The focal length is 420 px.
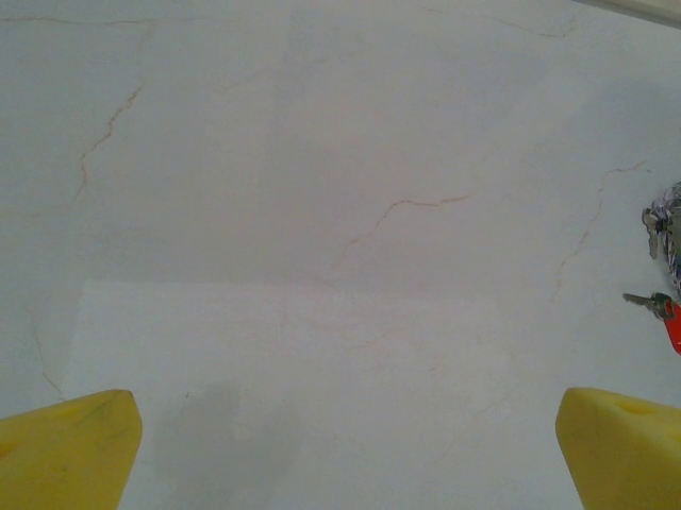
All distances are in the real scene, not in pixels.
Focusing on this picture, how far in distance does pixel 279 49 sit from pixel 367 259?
7.59 inches

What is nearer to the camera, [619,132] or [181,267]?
[181,267]

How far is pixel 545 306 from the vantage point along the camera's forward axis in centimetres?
33.9

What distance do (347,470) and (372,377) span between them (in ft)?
0.193

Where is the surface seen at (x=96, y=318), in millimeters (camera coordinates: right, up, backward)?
(-146, -38, -247)

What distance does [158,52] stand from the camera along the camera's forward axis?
314 mm

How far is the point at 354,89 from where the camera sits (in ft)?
1.165

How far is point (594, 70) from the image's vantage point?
1.497 feet

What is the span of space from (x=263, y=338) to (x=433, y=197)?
0.177 metres

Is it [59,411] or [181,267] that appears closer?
[59,411]

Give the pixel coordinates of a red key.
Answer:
(671, 307)

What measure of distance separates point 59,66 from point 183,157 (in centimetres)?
10.8

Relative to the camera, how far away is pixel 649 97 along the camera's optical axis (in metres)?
0.468

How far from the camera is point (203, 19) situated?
0.335 meters

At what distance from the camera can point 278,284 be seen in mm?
284

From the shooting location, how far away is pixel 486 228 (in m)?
0.347

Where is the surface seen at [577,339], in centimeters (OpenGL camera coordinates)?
(19.2, -6.9, -33.7)

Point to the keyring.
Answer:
(667, 218)

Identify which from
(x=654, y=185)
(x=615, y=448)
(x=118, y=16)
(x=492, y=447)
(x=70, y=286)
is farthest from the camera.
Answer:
(x=654, y=185)
